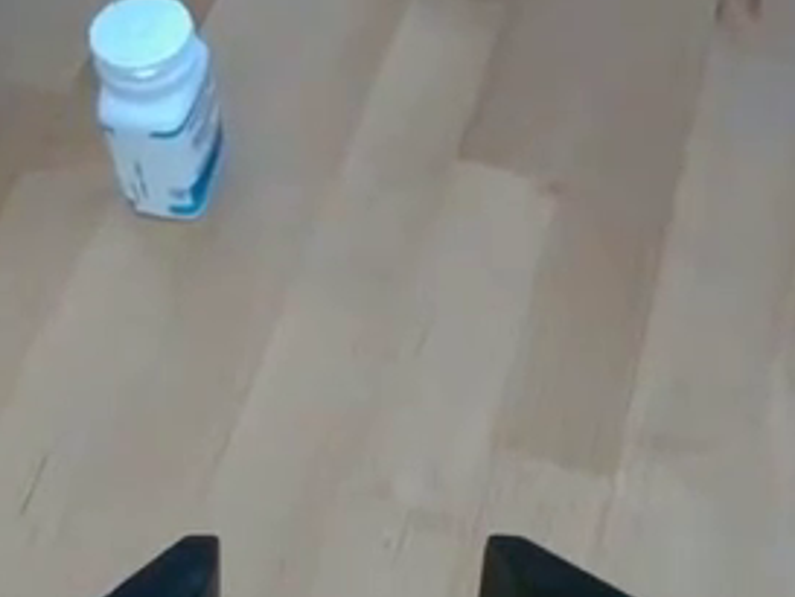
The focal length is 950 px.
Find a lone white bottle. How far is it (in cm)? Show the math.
Pixel: (152, 109)
Edges: (96, 115), (214, 98)
Size in the image = sqrt((214 - 96)**2 + (115 - 98)**2) = 119 px
Real size ~ 4.8 cm
Distance = focal length * real size / size in the image = 950 * 4.8 / 119 = 38.3 cm
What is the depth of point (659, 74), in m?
0.428
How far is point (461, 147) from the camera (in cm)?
42.1
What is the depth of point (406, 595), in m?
0.336
